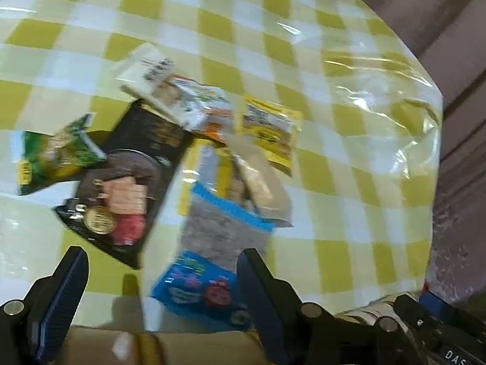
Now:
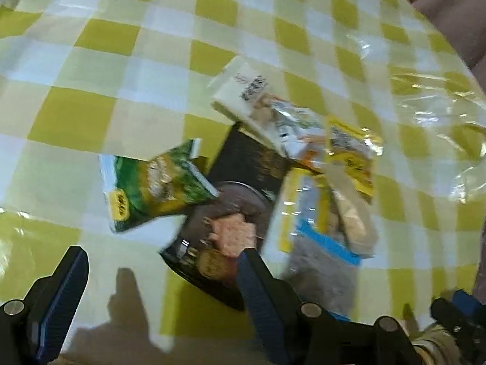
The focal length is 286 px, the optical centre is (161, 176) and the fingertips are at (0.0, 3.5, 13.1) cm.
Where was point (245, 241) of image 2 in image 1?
[135, 201]
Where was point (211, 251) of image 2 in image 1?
[99, 208]
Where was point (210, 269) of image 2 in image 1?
[97, 223]
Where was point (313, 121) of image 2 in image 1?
[219, 96]
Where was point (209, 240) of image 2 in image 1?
[98, 199]
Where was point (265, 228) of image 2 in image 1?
[161, 192]
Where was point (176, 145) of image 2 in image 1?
[75, 119]
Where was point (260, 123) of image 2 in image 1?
[163, 100]
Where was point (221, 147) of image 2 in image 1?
[119, 121]
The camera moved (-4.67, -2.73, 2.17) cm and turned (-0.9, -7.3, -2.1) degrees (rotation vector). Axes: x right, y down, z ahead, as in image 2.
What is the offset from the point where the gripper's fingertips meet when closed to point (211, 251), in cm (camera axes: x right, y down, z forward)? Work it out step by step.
Same point in image 1: (99, 208)
Lens distortion: small
Corrected for the turn = (99, 208) rotated by (0.9, 7.3, 2.1) degrees = (135, 201)
Shift in x = 135 - 211 = -76 px
Pixels from centre = 135 - 161 = -26 px
Depth = (focal length · move right - pixels from centre · move ahead) / shift = (286 · (-4.67) - (-26) · 2.17) / (-76) = (-1335.62 - (-56.42)) / (-76) = -1279.2 / (-76) = 16.8 cm
Right of the camera = (x - centre x) · depth / focal length = (211 - 161) · 16.8 / 286 = 2.9 cm
Down from the camera = (y - centre y) · depth / focal length = (251 - 176) · 16.8 / 286 = 4.4 cm
Offset = (right, down, depth) - fingertips = (2.9, 4.4, 16.8) - (0.0, 3.5, 13.1) = (2.9, 0.9, 3.7) cm
Would the fingertips close on that exact spot? no
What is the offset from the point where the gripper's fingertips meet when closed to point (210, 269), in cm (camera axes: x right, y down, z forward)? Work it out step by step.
Same point in image 1: (97, 223)
Lens distortion: small
Corrected for the turn = (97, 223) rotated by (0.9, 7.3, 2.1) degrees = (133, 216)
Shift in x = 133 - 210 = -77 px
Pixels from centre = 133 - 161 = -28 px
Depth = (focal length · move right - pixels from centre · move ahead) / shift = (286 · (-4.67) - (-28) · 2.17) / (-77) = (-1335.62 - (-60.76)) / (-77) = -1274.86 / (-77) = 16.6 cm
Right of the camera ≈ 2.9 cm
Down from the camera ≈ 5.6 cm
Offset = (right, down, depth) - fingertips = (2.9, 5.6, 16.6) - (0.0, 3.5, 13.1) = (2.9, 2.1, 3.5) cm
Would the fingertips close on that exact spot? no
